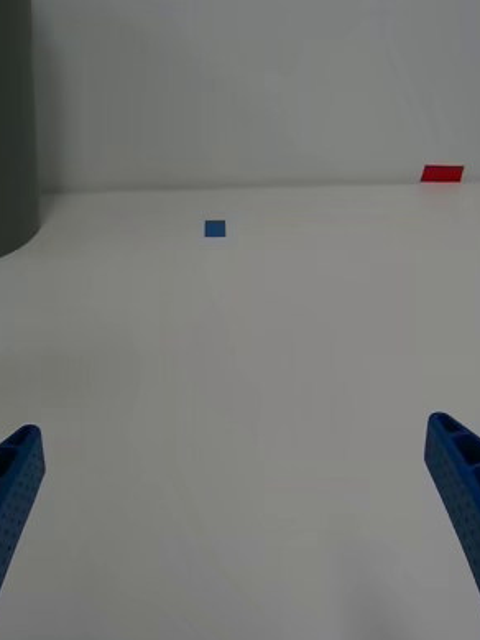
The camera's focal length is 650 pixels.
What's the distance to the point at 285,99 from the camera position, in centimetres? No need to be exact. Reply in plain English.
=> Relative to the camera, the point at 285,99 sits at a depth of 64 centimetres.
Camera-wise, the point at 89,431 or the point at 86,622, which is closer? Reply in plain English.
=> From the camera's viewpoint, the closer of the point at 89,431 and the point at 86,622 is the point at 86,622.
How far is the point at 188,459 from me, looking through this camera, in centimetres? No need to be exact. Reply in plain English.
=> The point at 188,459 lies at roughly 33 centimetres from the camera.
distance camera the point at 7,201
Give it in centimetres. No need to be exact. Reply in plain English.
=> The depth of the point at 7,201 is 51 centimetres.
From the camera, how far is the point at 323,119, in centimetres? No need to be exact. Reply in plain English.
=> The point at 323,119 lies at roughly 66 centimetres from the camera.
